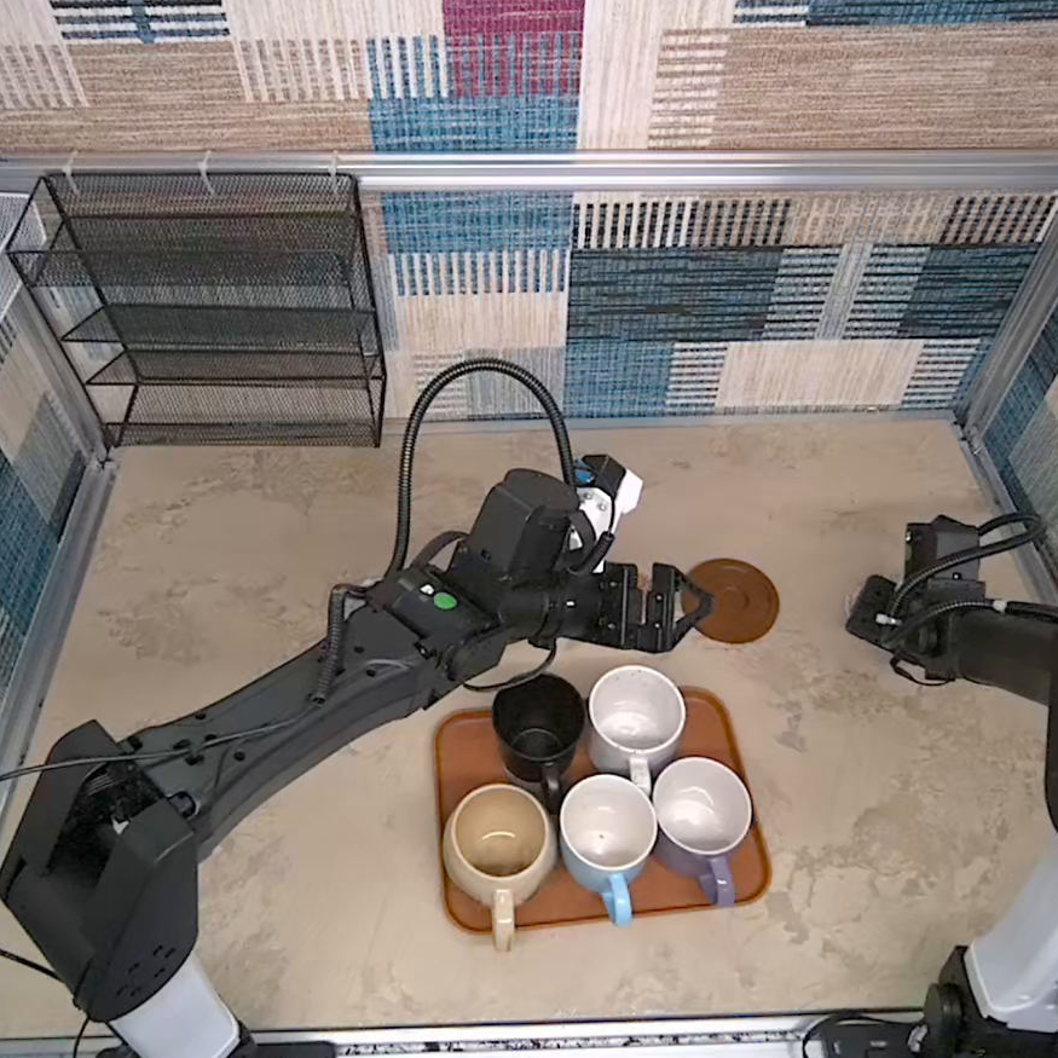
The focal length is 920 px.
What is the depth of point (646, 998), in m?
0.797
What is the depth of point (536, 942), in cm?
83.1
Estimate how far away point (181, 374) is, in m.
1.178
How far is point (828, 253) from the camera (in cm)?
107.5
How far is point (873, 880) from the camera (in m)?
0.855
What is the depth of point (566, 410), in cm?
125.5
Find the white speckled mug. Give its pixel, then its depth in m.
(637, 712), 0.928 m
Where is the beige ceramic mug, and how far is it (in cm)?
(501, 839), 86.6 cm
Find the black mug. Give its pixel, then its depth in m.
(538, 717), 0.896 m
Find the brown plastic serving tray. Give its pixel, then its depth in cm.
(558, 813), 78.9 cm
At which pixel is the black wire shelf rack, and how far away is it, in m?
(194, 310), 1.115 m
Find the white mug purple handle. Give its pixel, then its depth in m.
(703, 807), 0.866 m
